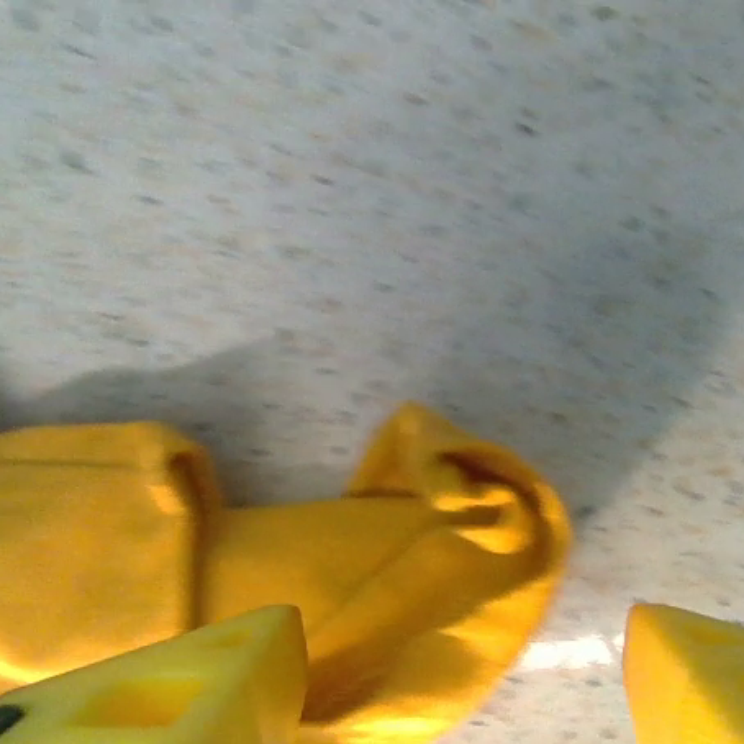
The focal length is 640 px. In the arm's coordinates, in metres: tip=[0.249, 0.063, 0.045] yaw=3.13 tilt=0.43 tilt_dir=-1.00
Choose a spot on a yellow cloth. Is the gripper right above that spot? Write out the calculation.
Yellow cloth: pixel (86, 544)
Spot straight below the gripper: (490, 589)
Gap right in the image ≈ -0.076 m
Gap up in the image ≈ 0.005 m
Image right, in the arm's axes = (cos(yaw), sin(yaw)) = (cos(3.13), sin(3.13)) = (-1.000, 0.012)
Image up, in the arm's axes = (-sin(yaw), cos(yaw)) = (-0.012, -1.000)
Move = gap right × image right + gap up × image up = -0.076 × (-1.000, 0.012) + 0.005 × (-0.012, -1.000) = (0.076, -0.006) m
Target = tip + move = (0.249, 0.063) + (0.076, -0.006) = (0.325, 0.057) m
Length of the move = √(0.076² + (-0.006)²) = 0.076 m
Lined up (within 0.02 m)? 0.076 ≥ 0.02, so no
